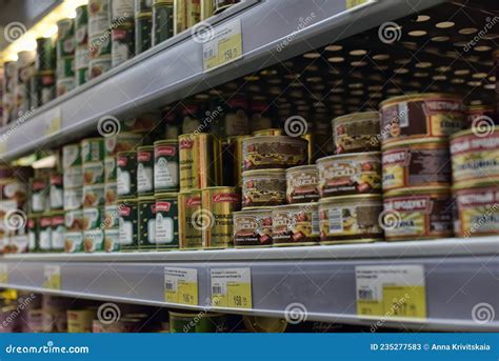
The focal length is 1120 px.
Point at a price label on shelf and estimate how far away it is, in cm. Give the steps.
Pixel: (391, 292)
Opposite edges: (357, 287), (425, 296)
Apparent span = √((425 − 357)² + (296 − 287)²) = 69 px
Physical span ≈ 7.2 cm
Distance from the camera = focal length × physical span ÷ apparent span = 1120 × 7.2 ÷ 69 = 116.9 cm
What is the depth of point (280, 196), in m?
1.464
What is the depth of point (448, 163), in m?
1.187
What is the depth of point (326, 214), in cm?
129.4
